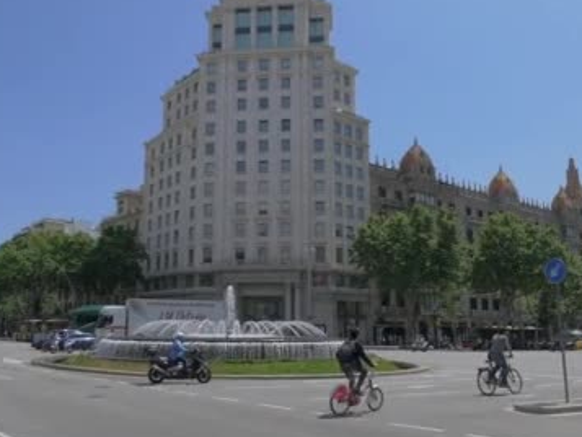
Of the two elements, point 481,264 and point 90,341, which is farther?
point 481,264

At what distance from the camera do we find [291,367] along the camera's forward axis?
23.7m

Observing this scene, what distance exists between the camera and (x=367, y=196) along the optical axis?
77.9 meters

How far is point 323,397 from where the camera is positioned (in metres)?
16.8

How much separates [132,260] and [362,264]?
28.0 meters

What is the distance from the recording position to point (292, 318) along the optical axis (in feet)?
221

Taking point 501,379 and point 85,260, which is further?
point 85,260

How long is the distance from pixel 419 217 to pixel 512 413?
54.8 m

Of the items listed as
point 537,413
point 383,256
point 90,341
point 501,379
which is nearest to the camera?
point 537,413

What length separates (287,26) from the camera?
252 feet

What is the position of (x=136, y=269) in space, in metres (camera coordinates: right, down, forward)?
(-18.48, 6.12, 77.89)

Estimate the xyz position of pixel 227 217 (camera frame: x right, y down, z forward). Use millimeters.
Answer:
(-7025, -84, 72570)

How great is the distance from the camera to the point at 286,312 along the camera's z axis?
224ft

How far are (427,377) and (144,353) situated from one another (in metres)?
10.9

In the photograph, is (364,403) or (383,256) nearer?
(364,403)

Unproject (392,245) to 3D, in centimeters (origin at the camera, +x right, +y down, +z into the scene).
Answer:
(999, 268, 6585)

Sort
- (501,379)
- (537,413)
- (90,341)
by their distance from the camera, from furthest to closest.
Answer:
1. (90,341)
2. (501,379)
3. (537,413)

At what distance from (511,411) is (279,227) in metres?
58.4

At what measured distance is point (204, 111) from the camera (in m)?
75.7

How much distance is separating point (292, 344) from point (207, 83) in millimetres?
55402

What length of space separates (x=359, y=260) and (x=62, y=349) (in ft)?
112

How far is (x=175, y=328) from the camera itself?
2973 cm

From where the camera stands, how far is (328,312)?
7085 cm
